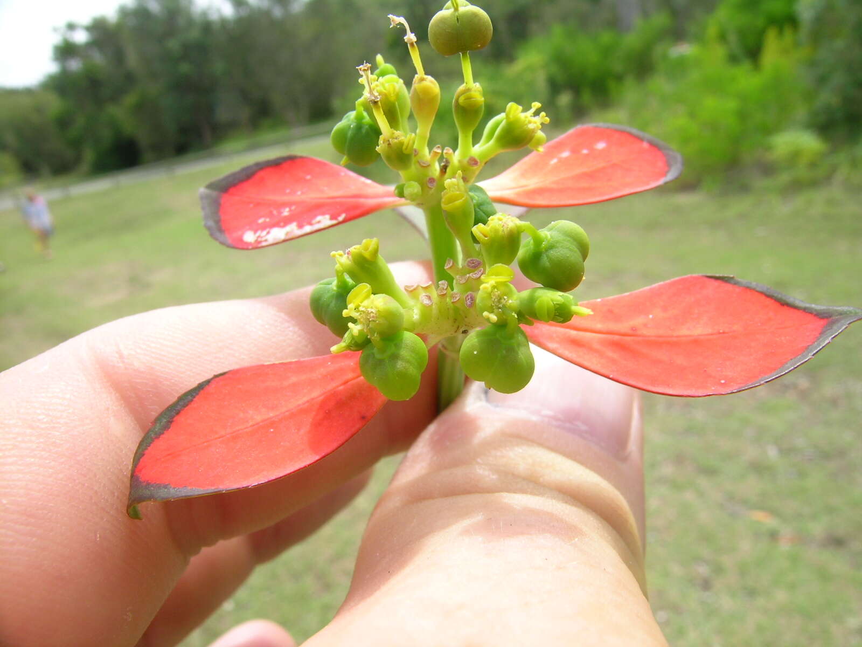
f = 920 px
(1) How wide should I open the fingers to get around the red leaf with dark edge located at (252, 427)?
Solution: To grasp the red leaf with dark edge located at (252, 427), the gripper must open about 0.4 inches.
